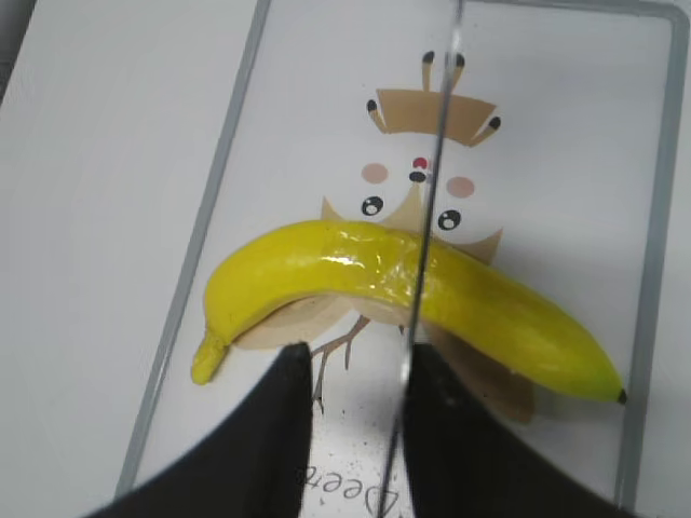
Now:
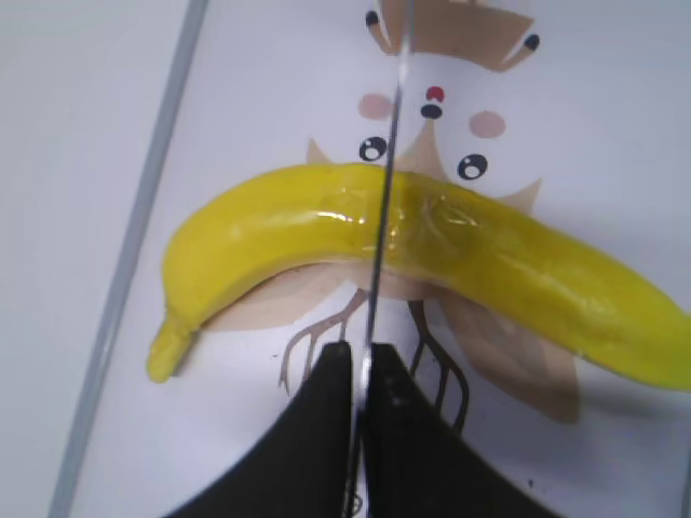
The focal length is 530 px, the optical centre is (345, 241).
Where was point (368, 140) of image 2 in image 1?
[368, 199]
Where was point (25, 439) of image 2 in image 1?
[96, 433]
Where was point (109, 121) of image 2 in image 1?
[167, 182]
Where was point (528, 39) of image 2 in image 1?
[491, 120]
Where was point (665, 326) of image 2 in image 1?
[585, 346]
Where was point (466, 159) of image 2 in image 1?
[444, 214]
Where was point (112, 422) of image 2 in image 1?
[165, 419]
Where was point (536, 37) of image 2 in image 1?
[497, 119]
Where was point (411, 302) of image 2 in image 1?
[402, 327]
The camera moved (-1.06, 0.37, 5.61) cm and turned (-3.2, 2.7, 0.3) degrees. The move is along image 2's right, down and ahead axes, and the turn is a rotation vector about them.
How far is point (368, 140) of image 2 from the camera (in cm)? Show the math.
Match in image 1: (368, 199)
Lens distortion: small
Corrected for the turn = (368, 199) rotated by (3.2, -2.7, -0.3) degrees = (343, 169)
Shift in y = 169 - 140 = 29 px
Pixels from centre = 169 - 241 = -72 px
Depth = (focal length · move down - pixels from centre · move ahead) / shift = (530 · 0.37 - (-72) · 5.61) / 29 = (196.1 - (-403.92)) / 29 = 600.02 / 29 = 20.7 cm
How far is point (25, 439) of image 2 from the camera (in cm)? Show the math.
Match in image 1: (96, 433)
Lens distortion: small
Corrected for the turn = (96, 433) rotated by (3.2, -2.7, -0.3) degrees = (71, 406)
Shift in x = 71 - 25 = 46 px
Pixels from centre = 71 - 345 = -274 px
Depth = (focal length · move right - pixels from centre · move ahead) / shift = (530 · (-1.06) - (-274) · 5.61) / 46 = (-561.8 - (-1537.14)) / 46 = 975.34 / 46 = 21.2 cm
